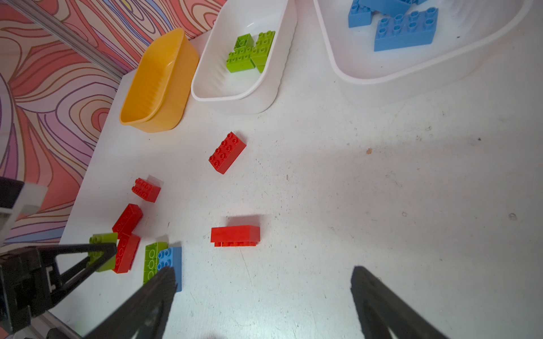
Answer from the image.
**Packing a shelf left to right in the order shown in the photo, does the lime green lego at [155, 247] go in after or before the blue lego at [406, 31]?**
before

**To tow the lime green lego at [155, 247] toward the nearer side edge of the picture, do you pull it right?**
no

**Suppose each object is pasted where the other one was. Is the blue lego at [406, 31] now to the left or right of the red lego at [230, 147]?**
left

